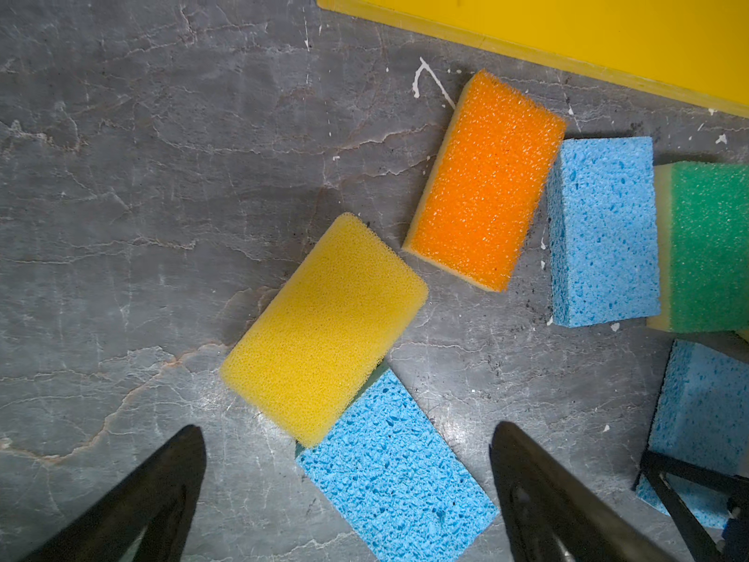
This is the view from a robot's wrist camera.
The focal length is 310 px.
(1) If the bright green sponge at [704, 194] and the orange sponge at [504, 135] were both pushed rightward across the camera's view, which of the bright green sponge at [704, 194] or the orange sponge at [504, 135] would be in the lead?
Solution: the bright green sponge
(2) Poking the orange sponge at [504, 135] so it drifts away from the bright green sponge at [704, 194]: left or right side, as the camera sees it?
Solution: right
(3) Scanning the photo bottom row first and moving up, which gets encountered later, the bright green sponge at [704, 194] or the thick yellow sponge at [301, 361]?
Solution: the bright green sponge
